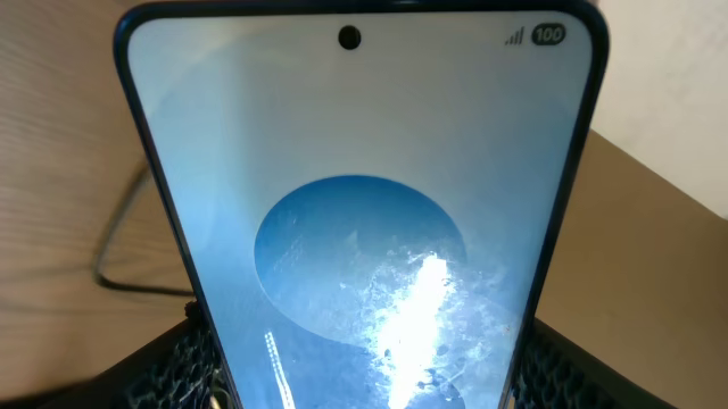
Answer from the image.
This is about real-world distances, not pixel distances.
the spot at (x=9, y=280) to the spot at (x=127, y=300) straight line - 10.4 centimetres
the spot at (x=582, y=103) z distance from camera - 6.1 centimetres
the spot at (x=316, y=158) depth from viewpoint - 6.8 centimetres
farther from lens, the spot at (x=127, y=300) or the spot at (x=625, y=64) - the spot at (x=625, y=64)
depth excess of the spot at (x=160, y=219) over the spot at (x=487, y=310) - 21.8 centimetres
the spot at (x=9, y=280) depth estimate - 25.3 centimetres
